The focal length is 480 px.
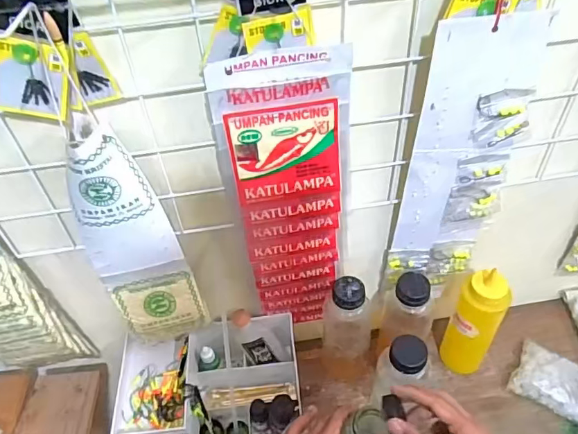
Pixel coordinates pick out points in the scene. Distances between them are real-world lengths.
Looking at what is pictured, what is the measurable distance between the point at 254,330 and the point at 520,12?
1.551 ft

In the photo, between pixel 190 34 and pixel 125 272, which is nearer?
pixel 190 34

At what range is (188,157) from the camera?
45.8 centimetres

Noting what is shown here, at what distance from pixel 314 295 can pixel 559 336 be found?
0.40m

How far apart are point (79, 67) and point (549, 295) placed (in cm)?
73.4

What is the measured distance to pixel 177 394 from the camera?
0.60 m

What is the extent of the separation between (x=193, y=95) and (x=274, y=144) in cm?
8.2

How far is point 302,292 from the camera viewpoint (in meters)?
0.62

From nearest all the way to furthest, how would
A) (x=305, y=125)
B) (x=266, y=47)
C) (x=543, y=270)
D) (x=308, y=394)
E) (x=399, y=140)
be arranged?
1. (x=266, y=47)
2. (x=305, y=125)
3. (x=399, y=140)
4. (x=308, y=394)
5. (x=543, y=270)

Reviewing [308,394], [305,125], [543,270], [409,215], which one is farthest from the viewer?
[543,270]

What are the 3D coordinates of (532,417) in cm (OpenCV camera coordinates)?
(33.1, 27.1, 65.0)

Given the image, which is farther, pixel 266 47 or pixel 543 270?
pixel 543 270

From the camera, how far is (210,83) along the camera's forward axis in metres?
0.38

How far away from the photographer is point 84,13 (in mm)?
344

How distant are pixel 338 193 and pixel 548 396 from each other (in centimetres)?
42.9

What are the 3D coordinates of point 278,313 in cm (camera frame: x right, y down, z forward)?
(-1.4, 13.1, 65.5)

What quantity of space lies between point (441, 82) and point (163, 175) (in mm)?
270

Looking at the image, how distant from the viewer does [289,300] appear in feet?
2.06

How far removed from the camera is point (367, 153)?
1.626 ft

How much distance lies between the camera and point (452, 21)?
1.231 ft

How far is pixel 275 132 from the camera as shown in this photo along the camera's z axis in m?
0.42

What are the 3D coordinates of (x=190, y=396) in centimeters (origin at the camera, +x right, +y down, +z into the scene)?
(-12.3, 22.5, 59.9)

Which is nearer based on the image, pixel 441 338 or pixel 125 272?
pixel 125 272
